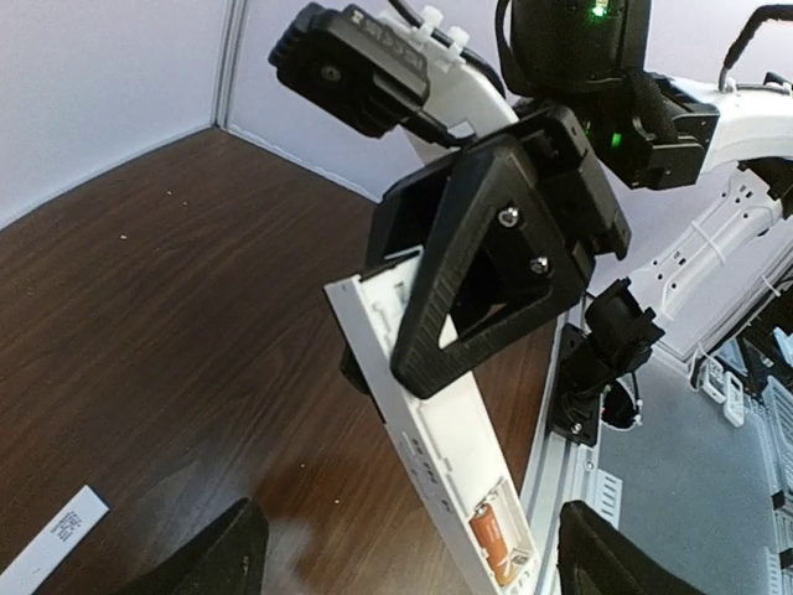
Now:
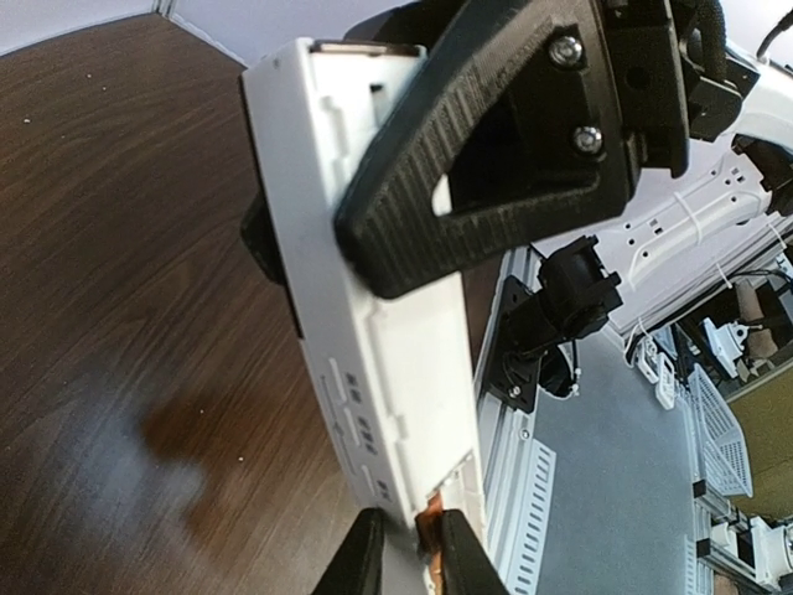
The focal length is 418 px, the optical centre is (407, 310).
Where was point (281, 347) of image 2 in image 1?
[365, 411]
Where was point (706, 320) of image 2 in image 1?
[776, 330]
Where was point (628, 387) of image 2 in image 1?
[694, 410]
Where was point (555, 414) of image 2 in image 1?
[619, 445]
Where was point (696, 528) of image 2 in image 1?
[779, 540]
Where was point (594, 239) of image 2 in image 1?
[627, 281]
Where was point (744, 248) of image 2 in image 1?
[784, 254]
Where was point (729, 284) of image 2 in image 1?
[777, 292]
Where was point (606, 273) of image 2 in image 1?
[643, 309]
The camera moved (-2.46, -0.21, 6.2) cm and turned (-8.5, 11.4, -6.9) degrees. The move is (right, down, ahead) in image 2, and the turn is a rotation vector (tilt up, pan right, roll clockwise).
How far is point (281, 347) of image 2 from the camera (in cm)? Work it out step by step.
Same point in image 1: (365, 411)
Lens distortion: small
With the camera's turn undone = (365, 411) rotated by (8.5, -11.4, 6.9) degrees = (272, 339)
Parallax in x = 272 - 281 = -9 px, too small to triangulate
Depth ≈ 32.1 cm
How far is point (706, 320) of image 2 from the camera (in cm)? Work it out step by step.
Same point in image 1: (776, 330)
Lens distortion: too large to triangulate
Depth ≈ 107.8 cm
